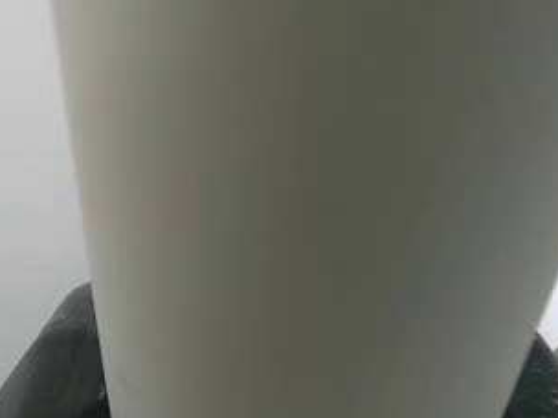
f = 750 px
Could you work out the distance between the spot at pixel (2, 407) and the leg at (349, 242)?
approx 0.033 metres
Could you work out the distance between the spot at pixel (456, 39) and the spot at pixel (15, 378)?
approx 0.047 metres
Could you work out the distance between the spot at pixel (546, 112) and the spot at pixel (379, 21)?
approx 0.015 metres
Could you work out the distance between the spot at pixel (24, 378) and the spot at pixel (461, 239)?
approx 0.039 metres
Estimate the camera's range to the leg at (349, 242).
Close to 0.057 metres.
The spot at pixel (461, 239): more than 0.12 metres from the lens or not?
no
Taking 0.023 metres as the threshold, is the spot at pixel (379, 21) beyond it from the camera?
yes
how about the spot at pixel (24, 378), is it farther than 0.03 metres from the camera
yes
